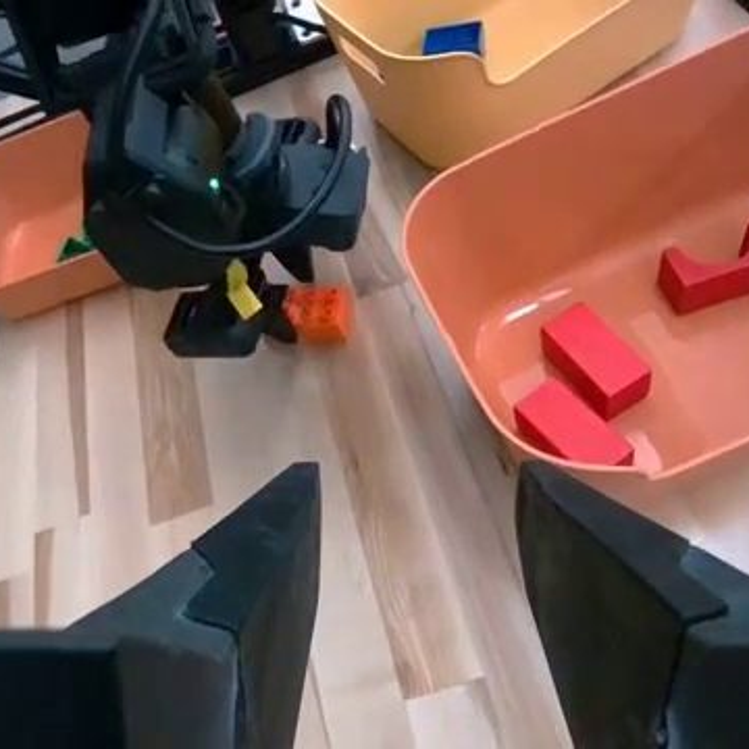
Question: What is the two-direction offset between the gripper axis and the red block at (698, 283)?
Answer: right by 19.1 centimetres, down by 2.7 centimetres

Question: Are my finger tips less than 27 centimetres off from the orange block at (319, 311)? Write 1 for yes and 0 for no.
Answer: 0

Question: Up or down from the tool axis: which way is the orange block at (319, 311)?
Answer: down

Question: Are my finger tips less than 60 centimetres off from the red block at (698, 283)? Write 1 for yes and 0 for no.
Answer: 1

